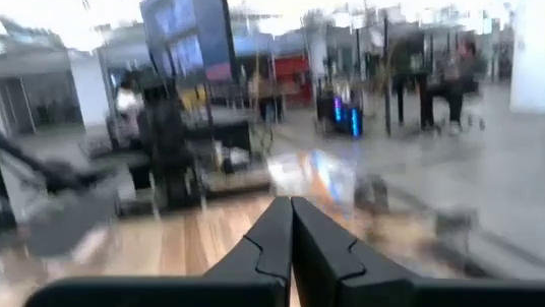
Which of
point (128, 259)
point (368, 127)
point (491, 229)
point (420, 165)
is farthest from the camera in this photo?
point (368, 127)

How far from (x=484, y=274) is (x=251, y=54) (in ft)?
16.508

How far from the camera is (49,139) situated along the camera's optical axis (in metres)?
4.374

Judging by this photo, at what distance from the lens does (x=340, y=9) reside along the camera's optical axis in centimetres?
499.5

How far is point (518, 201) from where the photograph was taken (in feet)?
8.634

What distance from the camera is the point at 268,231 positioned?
0.077m

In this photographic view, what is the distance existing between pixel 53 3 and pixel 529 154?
5802 millimetres

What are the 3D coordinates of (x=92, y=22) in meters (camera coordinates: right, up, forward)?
(-2.281, 1.651, 4.069)

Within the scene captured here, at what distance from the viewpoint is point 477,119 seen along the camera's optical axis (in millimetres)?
5304

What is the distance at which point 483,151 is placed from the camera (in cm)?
394.7

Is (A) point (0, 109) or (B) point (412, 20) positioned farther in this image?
(B) point (412, 20)

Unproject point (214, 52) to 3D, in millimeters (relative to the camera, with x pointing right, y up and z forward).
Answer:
(-189, 325, 1057)

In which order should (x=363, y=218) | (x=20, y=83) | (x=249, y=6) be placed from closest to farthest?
(x=363, y=218), (x=20, y=83), (x=249, y=6)

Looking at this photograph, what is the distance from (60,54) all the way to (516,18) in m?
6.406

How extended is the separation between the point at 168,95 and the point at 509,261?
7.014 ft

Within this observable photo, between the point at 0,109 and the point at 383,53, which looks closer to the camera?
the point at 0,109

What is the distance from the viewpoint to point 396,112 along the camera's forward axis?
538.3cm

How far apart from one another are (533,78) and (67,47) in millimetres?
6572

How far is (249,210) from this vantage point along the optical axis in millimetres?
723

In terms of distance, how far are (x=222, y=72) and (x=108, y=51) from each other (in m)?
3.878

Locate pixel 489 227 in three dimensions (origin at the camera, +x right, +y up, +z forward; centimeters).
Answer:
(147.6, -50.2, 229.4)

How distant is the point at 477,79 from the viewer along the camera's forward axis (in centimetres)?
493.5

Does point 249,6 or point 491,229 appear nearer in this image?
point 491,229
